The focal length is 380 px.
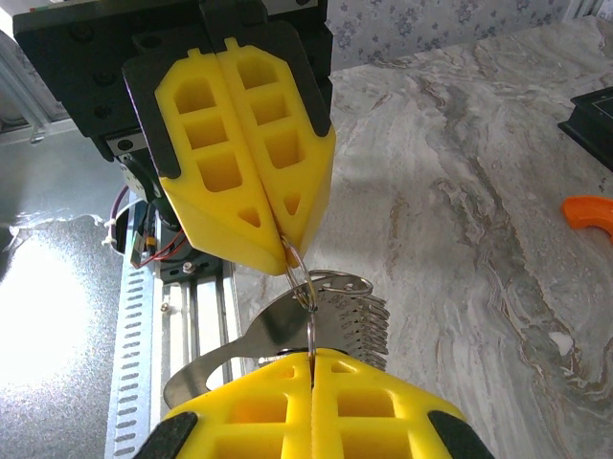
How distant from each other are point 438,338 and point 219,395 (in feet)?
1.065

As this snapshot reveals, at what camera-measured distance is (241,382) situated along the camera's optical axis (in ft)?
0.248

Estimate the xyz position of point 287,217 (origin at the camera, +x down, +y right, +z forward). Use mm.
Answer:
(-3, -5, 103)

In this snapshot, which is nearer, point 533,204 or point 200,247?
point 200,247

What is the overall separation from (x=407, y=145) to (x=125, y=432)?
46.4 cm

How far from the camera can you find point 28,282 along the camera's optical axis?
445 mm

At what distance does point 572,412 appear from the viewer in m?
0.305

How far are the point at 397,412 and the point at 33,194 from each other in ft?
2.073

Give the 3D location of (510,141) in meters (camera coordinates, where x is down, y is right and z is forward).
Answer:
(-0.121, 0.275, 0.502)

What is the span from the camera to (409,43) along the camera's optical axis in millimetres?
706

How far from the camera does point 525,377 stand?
324 mm

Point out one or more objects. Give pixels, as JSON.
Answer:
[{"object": "keyring", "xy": [302, 277]}, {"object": "keys", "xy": [359, 320]}]

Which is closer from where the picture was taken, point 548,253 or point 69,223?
point 548,253

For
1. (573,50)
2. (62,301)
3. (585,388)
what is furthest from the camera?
(573,50)

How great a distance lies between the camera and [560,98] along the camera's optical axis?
54.6 centimetres

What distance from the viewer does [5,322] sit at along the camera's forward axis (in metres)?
0.415

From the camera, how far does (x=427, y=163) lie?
494 millimetres

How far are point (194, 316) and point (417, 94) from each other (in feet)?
1.528
